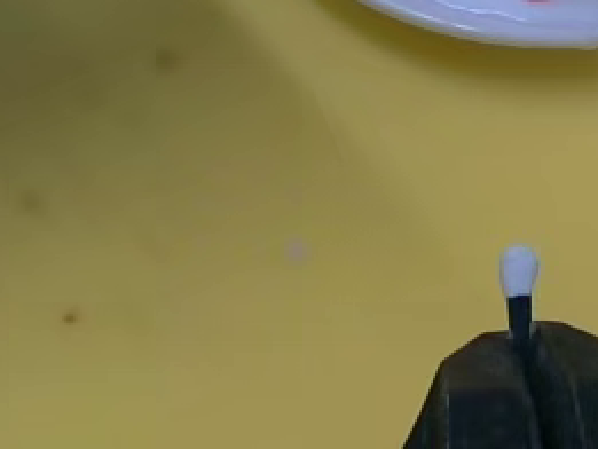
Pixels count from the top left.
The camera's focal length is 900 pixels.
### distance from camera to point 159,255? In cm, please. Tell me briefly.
16.9 cm, roughly.

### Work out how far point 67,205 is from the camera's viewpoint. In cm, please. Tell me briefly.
About 17.6 cm from the camera.

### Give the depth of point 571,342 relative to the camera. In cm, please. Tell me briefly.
Depth: 8.4 cm.

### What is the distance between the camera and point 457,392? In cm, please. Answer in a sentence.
It's 7.5 cm away.

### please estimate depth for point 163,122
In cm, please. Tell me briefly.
Depth: 18.6 cm.

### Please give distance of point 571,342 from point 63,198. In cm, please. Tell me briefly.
Close to 11.7 cm.

